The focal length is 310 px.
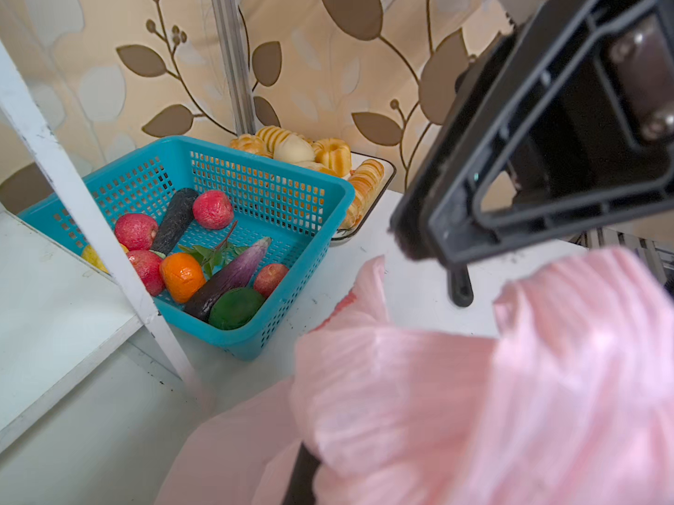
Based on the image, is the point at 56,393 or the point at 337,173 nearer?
the point at 56,393

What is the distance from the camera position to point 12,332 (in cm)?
19.2

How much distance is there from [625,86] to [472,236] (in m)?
0.056

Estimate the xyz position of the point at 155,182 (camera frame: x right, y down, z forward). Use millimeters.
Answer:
(-298, -108, 504)

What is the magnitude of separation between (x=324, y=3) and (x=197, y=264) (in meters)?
0.466

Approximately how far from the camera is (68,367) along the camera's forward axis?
17.7cm

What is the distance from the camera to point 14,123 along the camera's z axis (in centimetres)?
12.1

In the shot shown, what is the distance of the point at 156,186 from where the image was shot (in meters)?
0.503

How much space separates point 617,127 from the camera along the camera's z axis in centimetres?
8.4

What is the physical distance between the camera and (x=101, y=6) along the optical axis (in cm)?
43.5

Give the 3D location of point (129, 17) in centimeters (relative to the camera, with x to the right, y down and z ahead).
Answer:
(-32.1, -34.1, 47.0)

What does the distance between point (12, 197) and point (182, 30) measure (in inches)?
14.52

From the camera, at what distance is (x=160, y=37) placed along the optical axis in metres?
0.519

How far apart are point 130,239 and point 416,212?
0.465 m

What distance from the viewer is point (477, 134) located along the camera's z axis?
0.079 metres

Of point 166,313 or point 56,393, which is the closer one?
point 56,393

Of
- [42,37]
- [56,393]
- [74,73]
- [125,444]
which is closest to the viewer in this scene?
[56,393]

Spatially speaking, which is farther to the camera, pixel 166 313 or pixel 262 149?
pixel 262 149

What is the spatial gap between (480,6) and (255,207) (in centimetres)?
43.3

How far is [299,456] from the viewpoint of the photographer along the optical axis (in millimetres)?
69

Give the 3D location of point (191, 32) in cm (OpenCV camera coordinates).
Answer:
(-26.9, -38.2, 56.5)

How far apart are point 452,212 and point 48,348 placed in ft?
0.775

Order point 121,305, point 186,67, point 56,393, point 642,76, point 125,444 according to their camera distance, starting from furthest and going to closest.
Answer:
point 186,67 → point 125,444 → point 121,305 → point 56,393 → point 642,76
